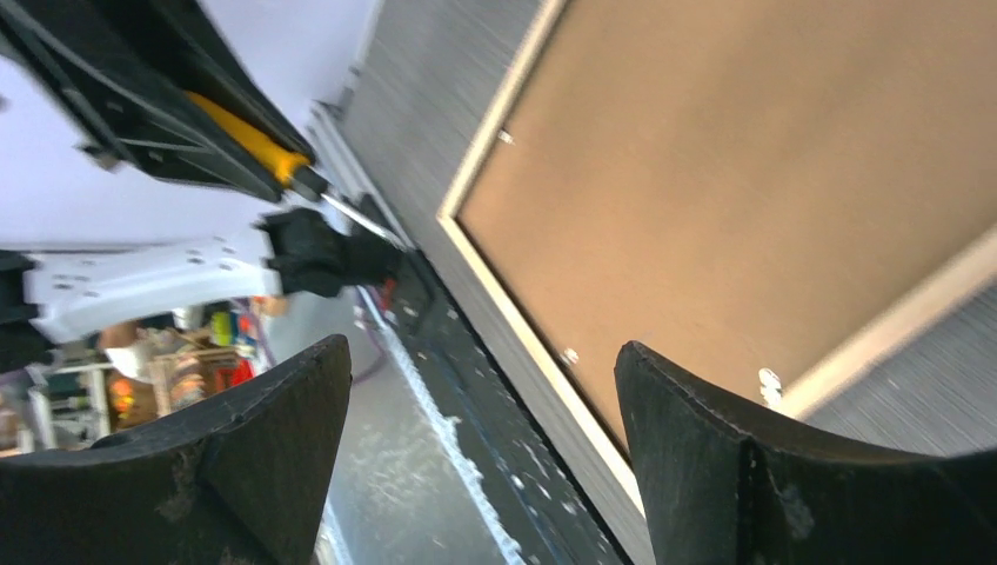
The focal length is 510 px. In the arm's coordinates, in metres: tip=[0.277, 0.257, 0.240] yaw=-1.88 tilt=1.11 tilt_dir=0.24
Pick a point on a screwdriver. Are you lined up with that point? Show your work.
Screwdriver: at (288, 165)
Going straight down, the gripper lands at: (756, 318)
Gap right in the picture ≈ -0.126 m
Gap up in the picture ≈ 0.074 m
Picture right, in the arm's axes = (cos(yaw), sin(yaw)) = (cos(-1.88), sin(-1.88)) = (-0.304, -0.953)
Picture up, in the arm's axes = (-sin(yaw), cos(yaw)) = (0.953, -0.304)
Move = gap right × picture right + gap up × picture up = -0.126 × (-0.304, -0.953) + 0.074 × (0.953, -0.304) = (0.109, 0.098) m
New position = tip + move = (0.277, 0.257) + (0.109, 0.098) = (0.386, 0.355) m
Distance to move = √(0.109² + 0.098²) = 0.147 m
Lined up (within 0.02 m)? 0.147 ≥ 0.02, so no
